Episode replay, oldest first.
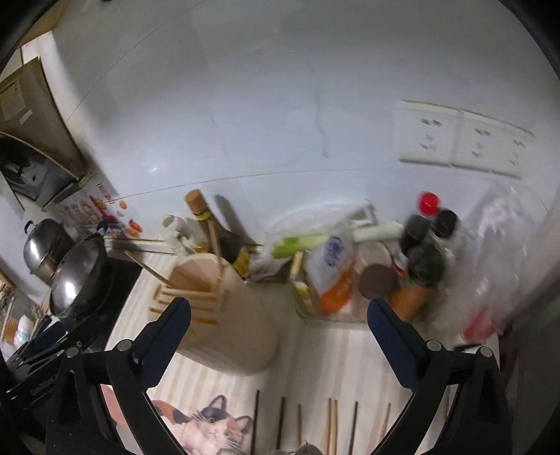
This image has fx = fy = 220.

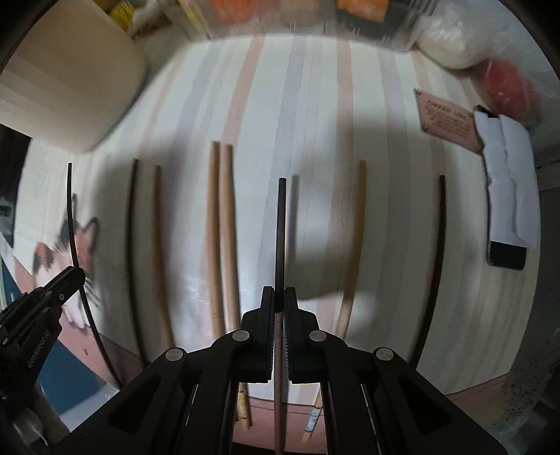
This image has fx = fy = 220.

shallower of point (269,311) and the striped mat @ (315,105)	point (269,311)
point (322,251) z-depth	0.139 meters
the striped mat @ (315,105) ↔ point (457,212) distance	0.138 meters
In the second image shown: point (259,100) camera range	0.145 meters
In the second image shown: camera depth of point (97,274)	0.162 meters
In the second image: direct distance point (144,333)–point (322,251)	0.168 meters
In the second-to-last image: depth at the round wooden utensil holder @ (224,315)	0.232 meters
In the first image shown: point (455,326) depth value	0.268 meters
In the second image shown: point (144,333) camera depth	0.155 meters
